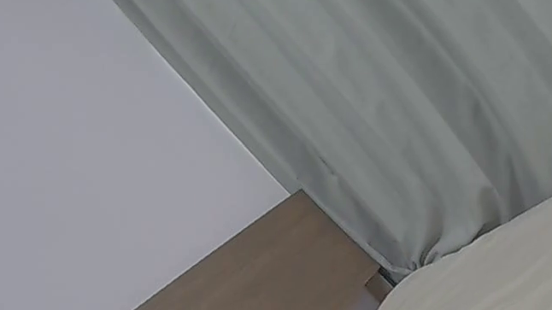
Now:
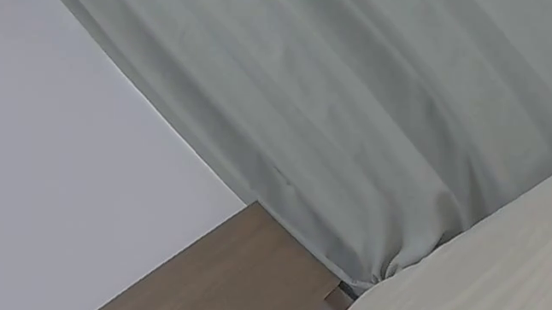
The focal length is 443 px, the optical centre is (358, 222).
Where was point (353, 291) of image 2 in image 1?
[392, 277]
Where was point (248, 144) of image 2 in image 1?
[294, 135]
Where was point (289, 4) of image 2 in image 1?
[345, 5]
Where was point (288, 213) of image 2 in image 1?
[331, 201]
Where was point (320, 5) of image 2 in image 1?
[375, 7]
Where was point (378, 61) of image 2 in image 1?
[428, 62]
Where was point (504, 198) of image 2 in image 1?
[542, 194]
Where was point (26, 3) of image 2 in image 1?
out of view
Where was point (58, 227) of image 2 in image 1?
[113, 213]
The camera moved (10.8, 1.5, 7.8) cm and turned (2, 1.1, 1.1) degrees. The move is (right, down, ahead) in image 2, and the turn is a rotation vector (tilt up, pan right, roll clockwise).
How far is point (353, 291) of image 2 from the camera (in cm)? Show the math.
In image 1: (392, 277)
Lens distortion: small
Corrected for the turn = (392, 277) rotated by (-2, -1.1, -1.1) degrees = (385, 292)
Disparity in x = 385 − 353 = 32 px
Pixels from centre = 385 − 358 = 27 px
Depth = (focal length × move right − pixels from centre × move ahead) / disparity = (443 × 10.8 − 27 × 7.8) / 32 = (4784.4 − 210.6) / 32 = 4573.8 / 32 = 142.9 cm
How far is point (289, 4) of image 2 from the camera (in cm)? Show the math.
In image 1: (345, 5)
Lens distortion: too large to triangulate
Depth ≈ 104.9 cm
